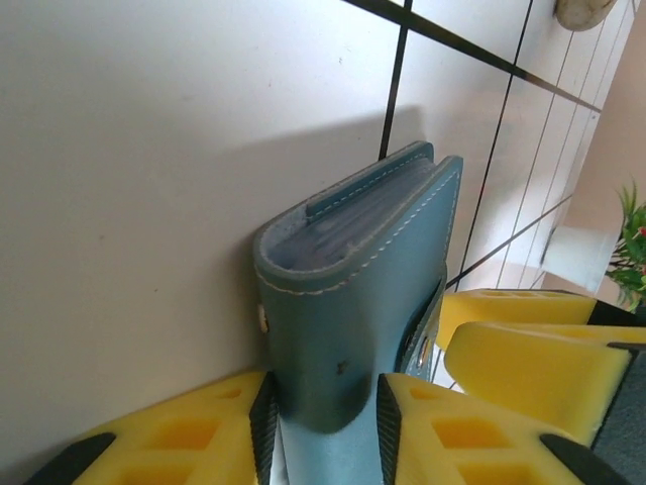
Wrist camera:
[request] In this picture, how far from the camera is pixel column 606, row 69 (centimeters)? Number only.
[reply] 38.5
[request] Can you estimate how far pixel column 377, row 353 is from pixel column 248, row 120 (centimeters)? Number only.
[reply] 5.8
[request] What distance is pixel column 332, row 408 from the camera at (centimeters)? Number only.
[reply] 8.5
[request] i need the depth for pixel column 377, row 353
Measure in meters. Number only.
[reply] 0.093
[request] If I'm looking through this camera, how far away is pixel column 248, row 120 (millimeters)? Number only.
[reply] 70
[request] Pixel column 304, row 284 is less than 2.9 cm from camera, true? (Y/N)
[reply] N
